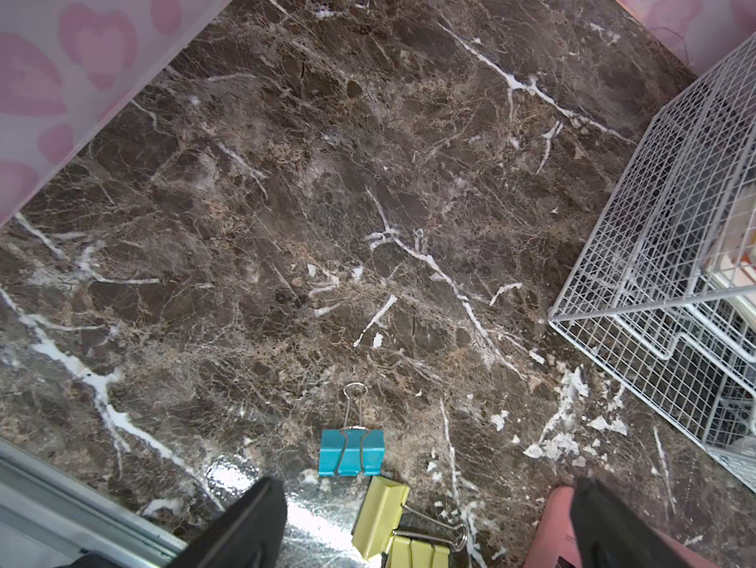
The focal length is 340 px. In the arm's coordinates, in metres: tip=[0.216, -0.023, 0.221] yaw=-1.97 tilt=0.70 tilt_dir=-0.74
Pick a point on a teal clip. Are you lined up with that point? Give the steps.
Teal clip: pixel (351, 453)
Where the gripper would land, going straight down: (364, 411)
Gap right in the image ~ -0.011 m
Gap up in the image ~ -0.026 m
Image right, in the arm's axes = (cos(yaw), sin(yaw)) = (cos(-1.97), sin(-1.97)) = (-0.389, -0.921)
Image up, in the arm's axes = (-sin(yaw), cos(yaw)) = (0.921, -0.389)
Move = gap right * image right + gap up * image up = -0.011 * (-0.389, -0.921) + (-0.026) * (0.921, -0.389) = (-0.020, 0.020) m
Goal = tip + move = (0.216, -0.023) + (-0.020, 0.020) = (0.196, -0.003) m
Length of the move = sqrt((-0.020)**2 + 0.020**2) = 0.028 m
Lined up (within 0.02 m)? 0.028 >= 0.02, so no
